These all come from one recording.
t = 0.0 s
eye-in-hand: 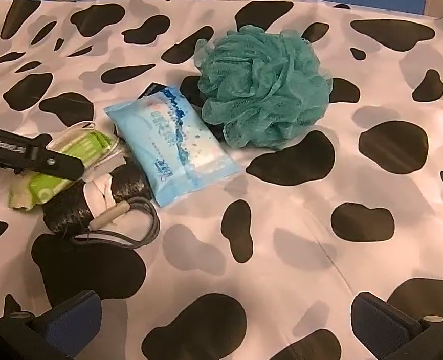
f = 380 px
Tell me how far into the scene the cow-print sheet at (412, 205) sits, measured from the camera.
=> The cow-print sheet at (412, 205) is at a depth of 285 millimetres.
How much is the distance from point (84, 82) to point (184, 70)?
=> Straight-line distance, point (84, 82) to point (184, 70): 129 millimetres.
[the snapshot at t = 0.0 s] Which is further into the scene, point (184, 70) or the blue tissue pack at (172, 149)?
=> Of the two, point (184, 70) and the blue tissue pack at (172, 149), the farther is point (184, 70).
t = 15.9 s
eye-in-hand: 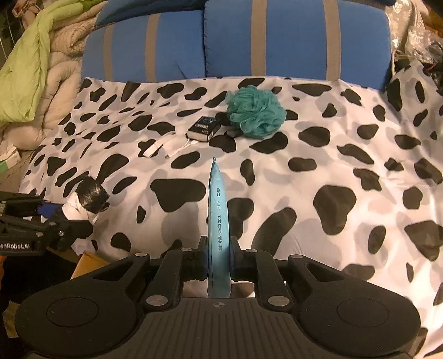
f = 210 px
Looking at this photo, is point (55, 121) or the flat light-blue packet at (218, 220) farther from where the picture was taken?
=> Between the flat light-blue packet at (218, 220) and point (55, 121), the one that lies farther from the camera is point (55, 121).
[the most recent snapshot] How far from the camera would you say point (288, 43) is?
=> The depth at point (288, 43) is 449 millimetres.
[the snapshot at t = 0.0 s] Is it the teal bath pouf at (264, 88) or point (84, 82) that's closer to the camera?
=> Weighing the teal bath pouf at (264, 88) against point (84, 82) for camera distance, the nearer is the teal bath pouf at (264, 88).
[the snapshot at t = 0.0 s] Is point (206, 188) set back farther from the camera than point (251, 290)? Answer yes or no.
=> Yes
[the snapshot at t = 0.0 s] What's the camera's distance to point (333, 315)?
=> The picture puts point (333, 315) at a depth of 235 millimetres.
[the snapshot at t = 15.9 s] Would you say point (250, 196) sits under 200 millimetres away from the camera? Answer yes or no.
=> No
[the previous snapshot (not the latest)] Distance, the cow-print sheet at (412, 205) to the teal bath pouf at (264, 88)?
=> The straight-line distance between the cow-print sheet at (412, 205) and the teal bath pouf at (264, 88) is 158 millimetres.
